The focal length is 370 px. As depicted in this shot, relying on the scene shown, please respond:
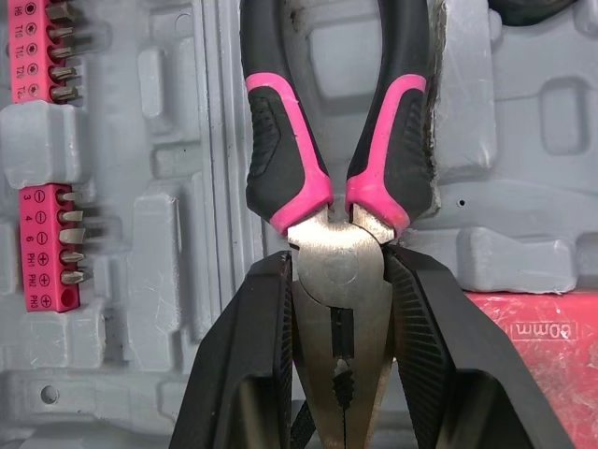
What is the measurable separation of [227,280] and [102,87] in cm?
9.2

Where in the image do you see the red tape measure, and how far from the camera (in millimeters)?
[523, 327], 108 millimeters

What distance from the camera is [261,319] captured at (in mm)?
68

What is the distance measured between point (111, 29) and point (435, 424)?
0.171 meters

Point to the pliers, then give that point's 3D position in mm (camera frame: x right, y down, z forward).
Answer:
[281, 123], at (-5, -26, 94)

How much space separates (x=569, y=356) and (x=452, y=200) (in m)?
0.057

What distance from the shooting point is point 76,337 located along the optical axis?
13.4cm

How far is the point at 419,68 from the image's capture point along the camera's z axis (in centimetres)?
9.8

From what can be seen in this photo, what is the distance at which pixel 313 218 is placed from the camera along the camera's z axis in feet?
0.296

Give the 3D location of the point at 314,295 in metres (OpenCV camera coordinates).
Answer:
(0.003, 0.017, 0.087)

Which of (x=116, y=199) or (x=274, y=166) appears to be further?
(x=116, y=199)

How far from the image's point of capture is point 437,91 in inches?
4.76

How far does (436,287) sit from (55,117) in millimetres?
145

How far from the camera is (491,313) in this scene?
0.362 feet

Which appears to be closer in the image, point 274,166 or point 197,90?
point 274,166

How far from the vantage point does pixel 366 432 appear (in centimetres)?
9.1

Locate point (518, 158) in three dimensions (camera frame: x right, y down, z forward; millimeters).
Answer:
(72, -22, 120)

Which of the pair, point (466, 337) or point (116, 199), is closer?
point (466, 337)

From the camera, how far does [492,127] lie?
0.381 feet
